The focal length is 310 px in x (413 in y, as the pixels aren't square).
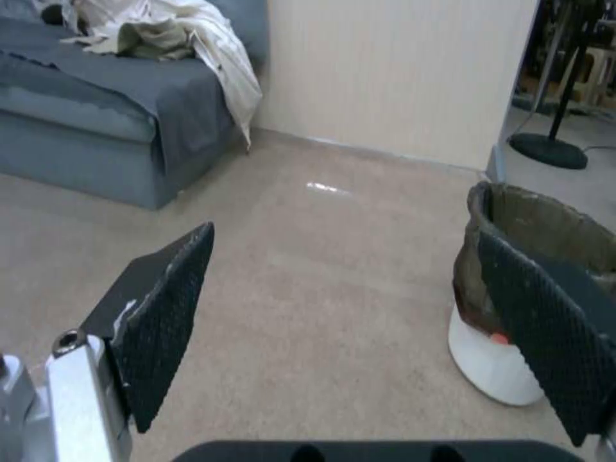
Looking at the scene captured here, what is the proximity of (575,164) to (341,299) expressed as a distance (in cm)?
168.4

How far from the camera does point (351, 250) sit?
2.980 ft

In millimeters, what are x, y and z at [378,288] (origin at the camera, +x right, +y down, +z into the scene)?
(181, 102, 806)

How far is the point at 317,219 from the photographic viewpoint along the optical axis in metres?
1.01

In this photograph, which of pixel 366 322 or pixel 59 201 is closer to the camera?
pixel 366 322

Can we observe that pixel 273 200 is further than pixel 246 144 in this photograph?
No

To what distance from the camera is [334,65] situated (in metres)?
1.42

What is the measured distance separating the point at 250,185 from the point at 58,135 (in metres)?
0.58

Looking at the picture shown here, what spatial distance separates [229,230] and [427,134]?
1.02m

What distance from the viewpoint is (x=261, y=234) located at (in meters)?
0.90

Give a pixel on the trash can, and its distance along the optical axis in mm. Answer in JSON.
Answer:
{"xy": [473, 282], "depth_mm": 577}

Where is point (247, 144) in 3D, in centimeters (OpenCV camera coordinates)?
(-25.0, -28.1, 130.2)

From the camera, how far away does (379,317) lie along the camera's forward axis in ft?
2.40

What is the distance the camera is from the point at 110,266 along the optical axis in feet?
2.39

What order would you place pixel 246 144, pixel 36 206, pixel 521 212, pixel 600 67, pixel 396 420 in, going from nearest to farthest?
pixel 396 420 → pixel 521 212 → pixel 36 206 → pixel 246 144 → pixel 600 67

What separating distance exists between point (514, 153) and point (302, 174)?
4.274ft

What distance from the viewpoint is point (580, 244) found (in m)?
0.60

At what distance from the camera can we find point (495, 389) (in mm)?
588
